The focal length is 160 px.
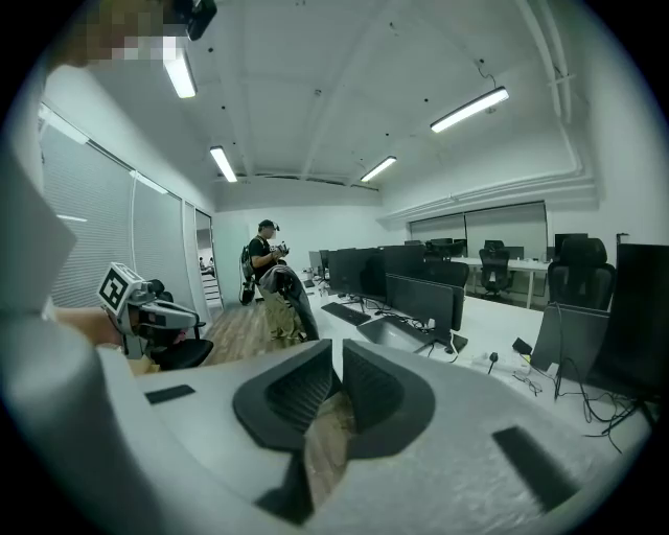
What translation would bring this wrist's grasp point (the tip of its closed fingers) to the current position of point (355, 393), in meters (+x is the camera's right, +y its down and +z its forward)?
(0.020, 0.036, -0.018)

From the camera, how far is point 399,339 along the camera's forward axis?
2.339 ft

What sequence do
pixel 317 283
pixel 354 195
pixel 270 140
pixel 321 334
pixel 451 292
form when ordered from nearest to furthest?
pixel 451 292 → pixel 321 334 → pixel 317 283 → pixel 270 140 → pixel 354 195

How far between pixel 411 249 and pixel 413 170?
398.6cm

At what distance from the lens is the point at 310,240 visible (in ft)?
14.929

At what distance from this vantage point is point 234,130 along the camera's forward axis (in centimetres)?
199.8

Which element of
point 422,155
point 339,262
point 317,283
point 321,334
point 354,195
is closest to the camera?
point 321,334

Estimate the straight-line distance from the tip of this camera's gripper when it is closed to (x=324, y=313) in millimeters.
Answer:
1163

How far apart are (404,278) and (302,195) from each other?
14.466 ft

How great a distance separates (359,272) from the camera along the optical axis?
1.193 metres

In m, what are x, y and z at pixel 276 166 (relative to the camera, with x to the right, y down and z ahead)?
(-1.718, -2.747, 3.930)

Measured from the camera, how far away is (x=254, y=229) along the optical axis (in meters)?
3.978

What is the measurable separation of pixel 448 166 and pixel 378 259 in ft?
11.765

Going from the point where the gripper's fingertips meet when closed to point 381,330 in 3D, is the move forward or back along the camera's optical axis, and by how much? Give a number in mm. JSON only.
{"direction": "forward", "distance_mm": 719}

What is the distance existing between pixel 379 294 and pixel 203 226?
4.164m

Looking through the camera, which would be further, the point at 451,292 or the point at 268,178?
the point at 268,178

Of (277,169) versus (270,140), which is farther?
(277,169)

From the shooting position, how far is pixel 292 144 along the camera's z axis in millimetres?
3067

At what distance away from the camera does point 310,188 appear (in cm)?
466.3

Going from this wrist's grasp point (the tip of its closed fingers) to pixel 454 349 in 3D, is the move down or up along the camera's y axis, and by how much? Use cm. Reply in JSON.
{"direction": "down", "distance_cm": 30.9}

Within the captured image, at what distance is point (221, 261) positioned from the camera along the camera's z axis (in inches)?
141.03

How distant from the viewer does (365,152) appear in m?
3.491

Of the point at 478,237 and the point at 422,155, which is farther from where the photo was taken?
the point at 422,155

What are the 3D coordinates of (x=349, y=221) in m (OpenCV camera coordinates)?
(0.426, -1.373, 5.054)

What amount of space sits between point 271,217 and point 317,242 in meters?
1.506

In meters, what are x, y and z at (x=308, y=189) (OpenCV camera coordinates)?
(-0.869, -2.292, 4.630)

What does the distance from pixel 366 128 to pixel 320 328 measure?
11.896 ft
